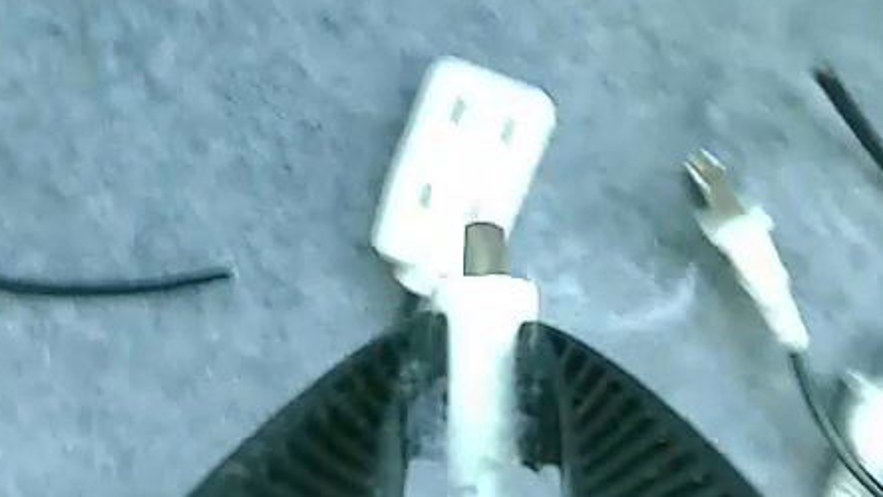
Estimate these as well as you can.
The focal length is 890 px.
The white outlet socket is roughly 0.032 m across.
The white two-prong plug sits 0.125 m from the camera.
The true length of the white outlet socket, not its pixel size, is 0.050 m.
